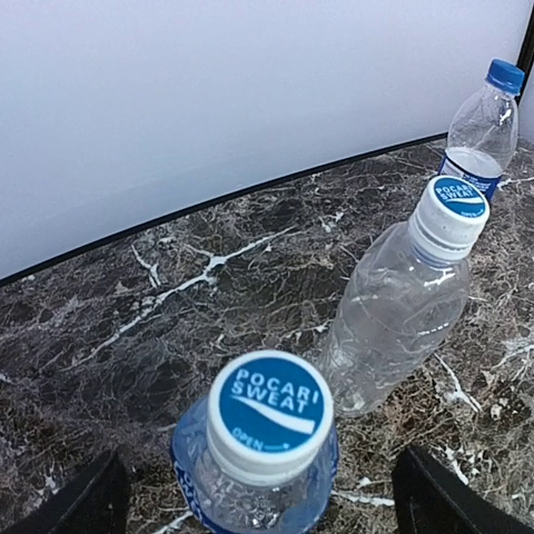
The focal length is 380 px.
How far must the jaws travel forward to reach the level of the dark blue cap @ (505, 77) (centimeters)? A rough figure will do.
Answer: 21 centimeters
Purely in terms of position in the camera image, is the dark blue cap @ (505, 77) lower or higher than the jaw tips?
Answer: higher
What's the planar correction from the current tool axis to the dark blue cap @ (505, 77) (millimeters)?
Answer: right by 194 millimeters, up by 131 millimeters
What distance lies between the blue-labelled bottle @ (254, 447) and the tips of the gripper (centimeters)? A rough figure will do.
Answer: 2 centimeters
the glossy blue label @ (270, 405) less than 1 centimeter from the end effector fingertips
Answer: no
